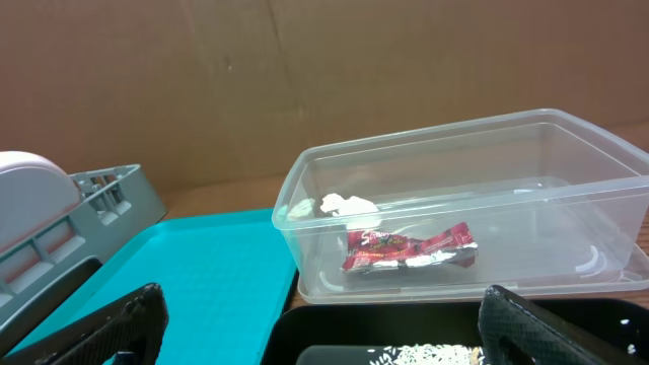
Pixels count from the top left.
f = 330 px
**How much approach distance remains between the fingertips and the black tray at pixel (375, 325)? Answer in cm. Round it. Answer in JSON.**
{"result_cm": 13}

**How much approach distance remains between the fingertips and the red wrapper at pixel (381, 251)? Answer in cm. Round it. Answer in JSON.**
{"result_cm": 19}

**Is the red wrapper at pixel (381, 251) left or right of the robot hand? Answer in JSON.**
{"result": "right"}

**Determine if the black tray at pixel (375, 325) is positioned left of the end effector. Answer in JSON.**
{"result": false}

